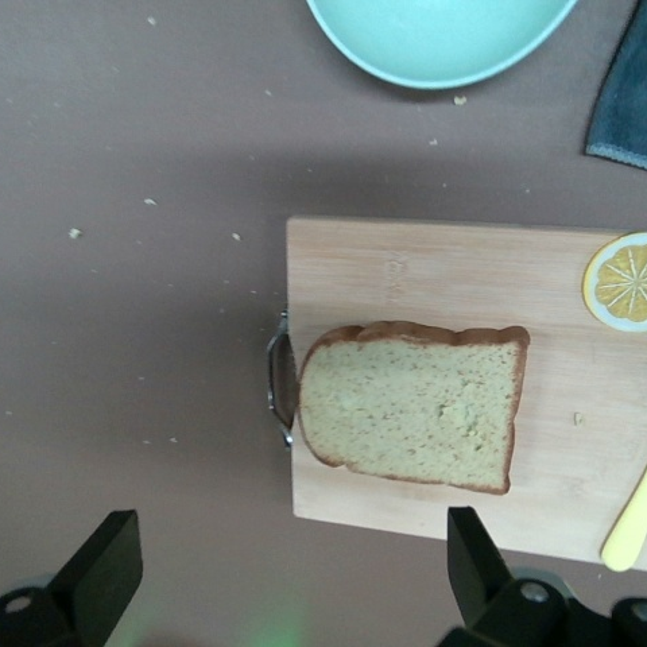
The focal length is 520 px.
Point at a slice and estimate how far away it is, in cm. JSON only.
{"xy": [405, 401], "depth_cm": 33.9}
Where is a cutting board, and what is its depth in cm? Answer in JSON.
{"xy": [600, 384], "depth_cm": 32.4}
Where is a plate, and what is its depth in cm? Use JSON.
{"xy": [414, 43], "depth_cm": 26.3}
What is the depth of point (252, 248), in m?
0.351
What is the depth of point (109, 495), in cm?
46.9
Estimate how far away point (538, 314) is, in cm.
31.6
